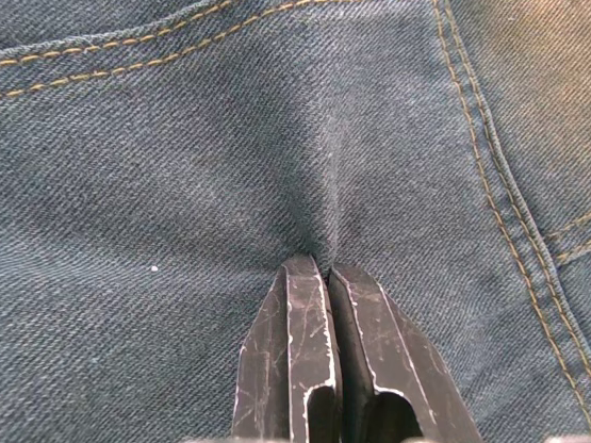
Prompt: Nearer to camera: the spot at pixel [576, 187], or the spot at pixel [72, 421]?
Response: the spot at pixel [72, 421]

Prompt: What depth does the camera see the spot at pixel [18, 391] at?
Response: 3.1 inches

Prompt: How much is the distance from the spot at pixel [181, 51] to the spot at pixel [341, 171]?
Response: 1.8 inches

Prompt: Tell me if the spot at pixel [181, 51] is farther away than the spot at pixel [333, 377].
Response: yes

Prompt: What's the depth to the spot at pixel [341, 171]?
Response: 3.9 inches

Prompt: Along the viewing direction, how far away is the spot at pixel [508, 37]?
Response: 4.5 inches

